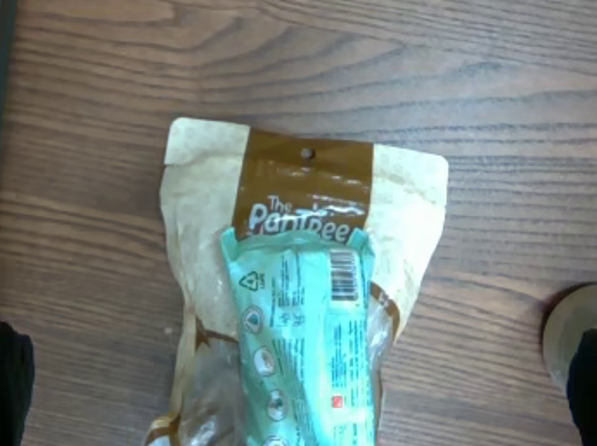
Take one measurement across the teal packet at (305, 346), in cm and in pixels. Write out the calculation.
Physical span ~ 6.1 cm
Edges: (239, 349), (367, 345)
Span in the image = sqrt((367 - 239)**2 + (349 - 345)**2) = 128 px
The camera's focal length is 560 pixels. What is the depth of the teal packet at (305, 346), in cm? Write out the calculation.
Depth = focal length * physical span / span in the image = 560 * 6.1 / 128 = 26.7 cm
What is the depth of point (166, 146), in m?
0.316
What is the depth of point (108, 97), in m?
0.318
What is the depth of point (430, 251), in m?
0.307
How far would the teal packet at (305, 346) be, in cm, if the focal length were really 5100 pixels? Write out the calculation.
Depth = focal length * physical span / span in the image = 5100 * 6.1 / 128 = 243.0 cm
